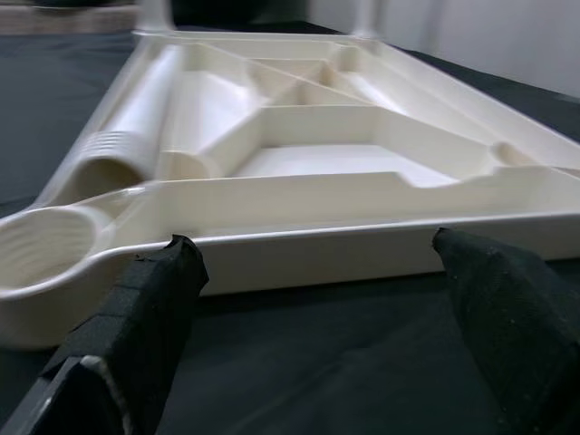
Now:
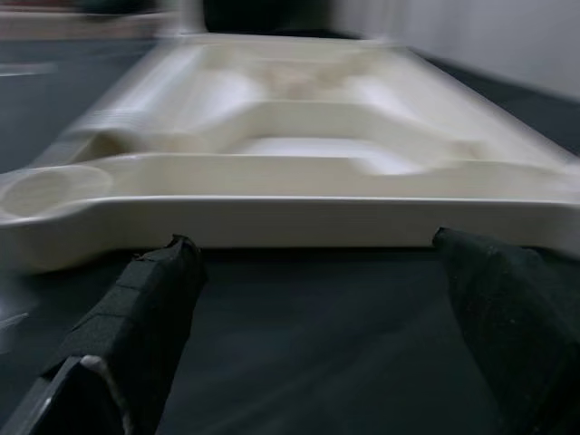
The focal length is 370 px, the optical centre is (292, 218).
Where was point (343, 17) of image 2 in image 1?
[313, 10]
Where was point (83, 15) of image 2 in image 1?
[38, 8]
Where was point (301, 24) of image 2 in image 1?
[273, 18]
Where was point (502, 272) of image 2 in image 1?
on the gripper
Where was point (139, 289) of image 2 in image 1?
on the gripper
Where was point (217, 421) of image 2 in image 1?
out of view
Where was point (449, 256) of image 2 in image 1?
on the gripper
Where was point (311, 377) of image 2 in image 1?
out of view
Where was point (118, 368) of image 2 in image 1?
on the gripper
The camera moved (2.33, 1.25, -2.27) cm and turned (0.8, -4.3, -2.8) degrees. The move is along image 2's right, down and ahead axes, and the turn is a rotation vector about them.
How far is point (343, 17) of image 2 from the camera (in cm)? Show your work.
Match in image 1: (313, 10)
Lens distortion: small
Corrected for the turn = (313, 10) rotated by (-0.8, 4.3, 2.8) degrees = (351, 17)
Disparity in x = 351 - 343 = 8 px, too small to triangulate
Depth by eye: about 88.2 cm
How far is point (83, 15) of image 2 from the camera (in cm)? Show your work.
Match in image 1: (38, 8)
Lens distortion: small
Corrected for the turn = (38, 8) rotated by (-0.8, 4.3, 2.8) degrees = (88, 13)
Disparity in x = 88 - 83 = 5 px, too small to triangulate
Depth by eye: about 93.1 cm
